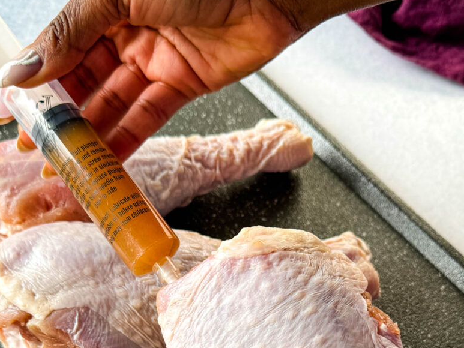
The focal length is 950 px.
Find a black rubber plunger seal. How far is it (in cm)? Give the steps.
Pixel: (53, 121)
Opposite edges: (32, 138), (74, 105)
Size in pixels = √((74 - 32)² + (138 - 105)²) = 53 px
True size ≈ 2.6 cm
Depth = focal length × true size / size in pixels = 950 × 2.6 / 53 = 46.6 cm
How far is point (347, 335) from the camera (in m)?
0.419
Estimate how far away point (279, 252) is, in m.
0.427
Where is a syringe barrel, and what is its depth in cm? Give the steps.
Pixel: (92, 173)
Opposite edges: (16, 87), (164, 262)
Size in pixels = √((164 - 16)² + (262 - 87)²) = 229 px
True size ≈ 10.7 cm
Depth = focal length × true size / size in pixels = 950 × 10.7 / 229 = 44.4 cm
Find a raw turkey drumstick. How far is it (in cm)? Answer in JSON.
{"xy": [87, 307], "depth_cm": 47.8}
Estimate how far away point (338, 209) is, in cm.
58.9
